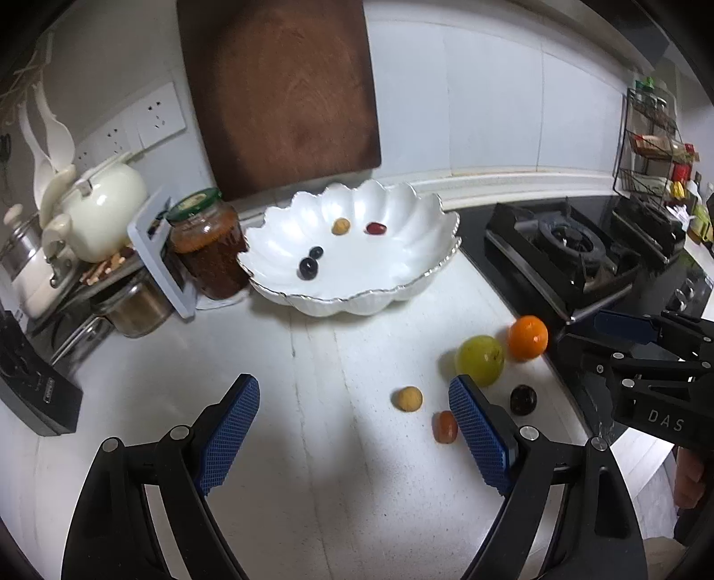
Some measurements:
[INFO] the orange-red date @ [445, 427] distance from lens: 203 mm.
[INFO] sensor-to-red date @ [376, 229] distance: 411 mm.
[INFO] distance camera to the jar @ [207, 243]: 300 mm.
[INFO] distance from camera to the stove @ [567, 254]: 276 mm.
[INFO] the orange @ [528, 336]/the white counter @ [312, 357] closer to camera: The orange.
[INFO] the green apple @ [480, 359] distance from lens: 211 mm.
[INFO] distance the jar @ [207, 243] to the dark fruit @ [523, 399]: 381 mm.
